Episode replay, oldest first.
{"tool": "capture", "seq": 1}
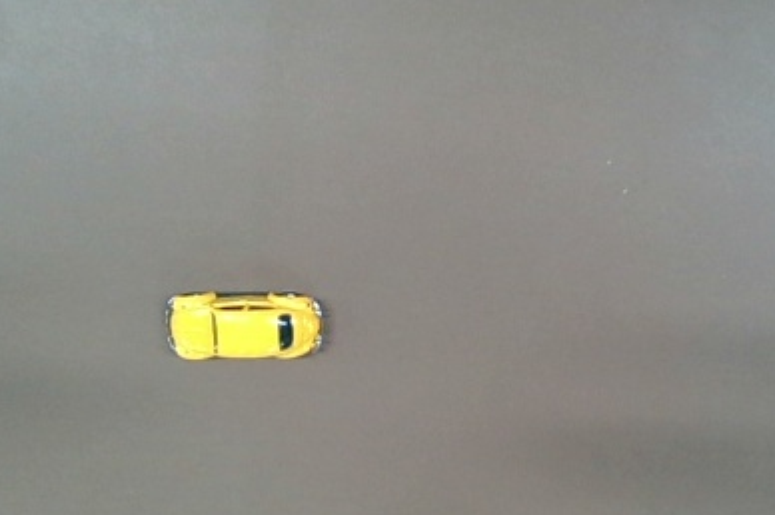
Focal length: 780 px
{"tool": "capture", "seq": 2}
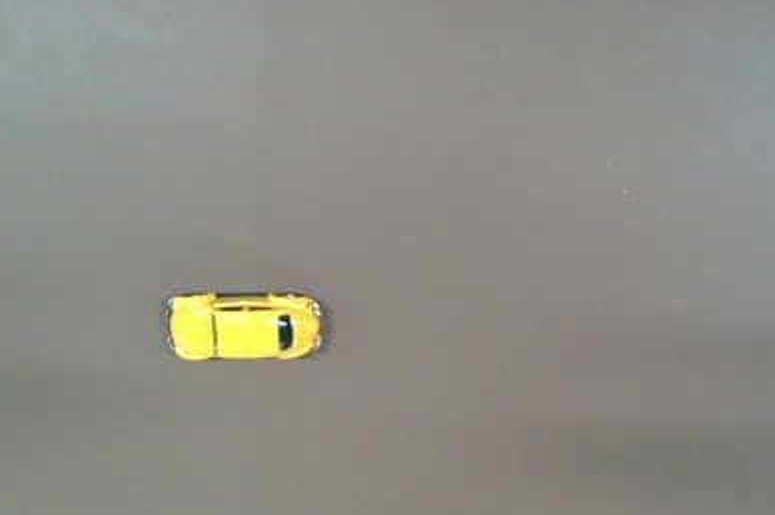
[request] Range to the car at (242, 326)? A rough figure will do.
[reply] 53 cm
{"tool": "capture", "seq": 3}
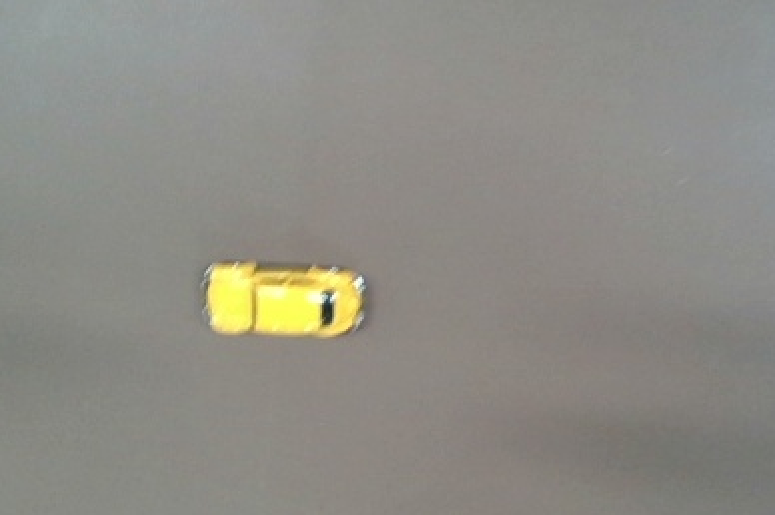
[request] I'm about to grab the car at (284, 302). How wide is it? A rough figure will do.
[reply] 5 cm
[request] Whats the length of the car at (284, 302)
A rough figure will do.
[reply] 11 cm
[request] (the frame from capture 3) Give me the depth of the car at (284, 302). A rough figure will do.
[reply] 52 cm
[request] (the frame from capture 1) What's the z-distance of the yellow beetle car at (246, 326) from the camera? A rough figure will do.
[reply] 53 cm
